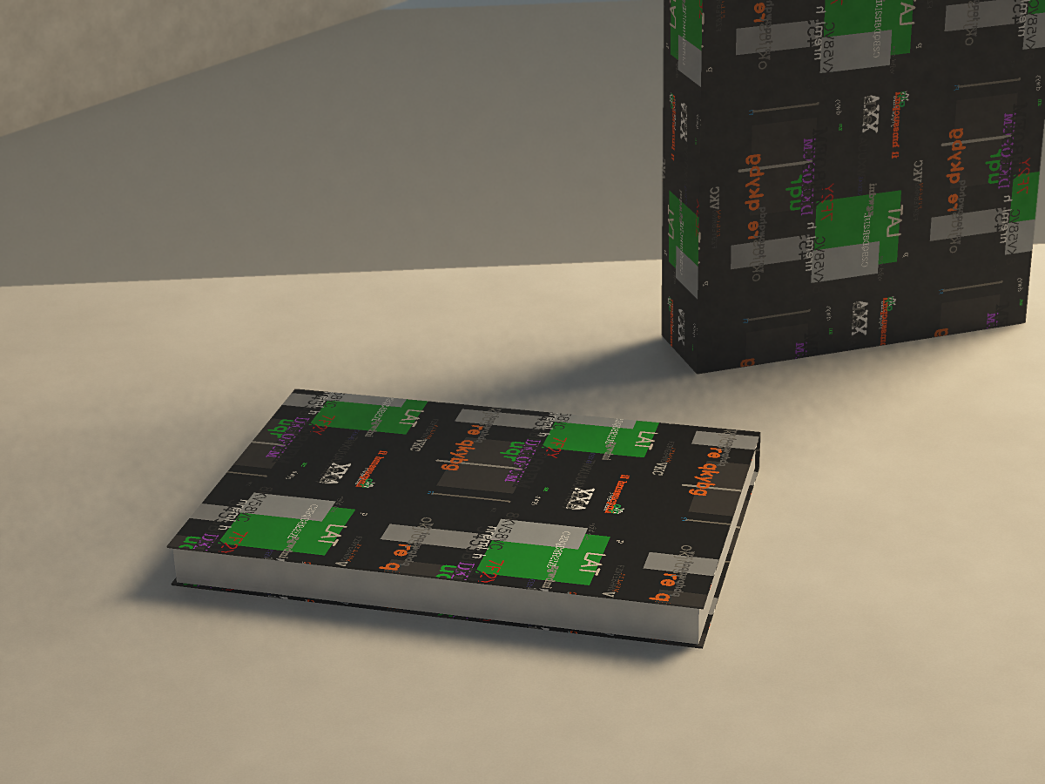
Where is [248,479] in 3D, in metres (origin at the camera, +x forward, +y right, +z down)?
(0.920, -0.126, 0.040)

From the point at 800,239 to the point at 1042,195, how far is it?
119.27 inches

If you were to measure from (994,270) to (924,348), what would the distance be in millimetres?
58

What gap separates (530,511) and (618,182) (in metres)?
3.20

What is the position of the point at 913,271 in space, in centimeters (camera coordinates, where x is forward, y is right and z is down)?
(106.8, 21.0, -6.5)

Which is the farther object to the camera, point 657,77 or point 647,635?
point 657,77

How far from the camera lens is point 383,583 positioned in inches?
33.38

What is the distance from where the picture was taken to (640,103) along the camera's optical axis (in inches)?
177.76

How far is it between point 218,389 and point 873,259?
0.35 metres

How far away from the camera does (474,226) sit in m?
3.85

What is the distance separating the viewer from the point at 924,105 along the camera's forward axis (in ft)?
3.37

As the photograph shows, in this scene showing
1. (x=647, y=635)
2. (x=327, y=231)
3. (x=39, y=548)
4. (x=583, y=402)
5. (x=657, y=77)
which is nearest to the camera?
(x=647, y=635)

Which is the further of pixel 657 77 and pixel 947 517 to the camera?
pixel 657 77

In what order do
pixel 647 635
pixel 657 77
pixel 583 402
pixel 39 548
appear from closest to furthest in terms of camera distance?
pixel 647 635
pixel 39 548
pixel 583 402
pixel 657 77

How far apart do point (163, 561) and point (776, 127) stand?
14.76 inches

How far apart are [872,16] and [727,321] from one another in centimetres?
17.2

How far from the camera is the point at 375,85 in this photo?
4.68m

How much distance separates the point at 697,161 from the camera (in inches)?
39.65

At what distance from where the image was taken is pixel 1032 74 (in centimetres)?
103.9

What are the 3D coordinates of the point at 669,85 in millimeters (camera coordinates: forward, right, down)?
(1030, 76, -158)

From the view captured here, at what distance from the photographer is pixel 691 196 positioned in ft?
3.35

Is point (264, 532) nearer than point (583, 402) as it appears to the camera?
Yes

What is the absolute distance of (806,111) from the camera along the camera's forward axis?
1010mm
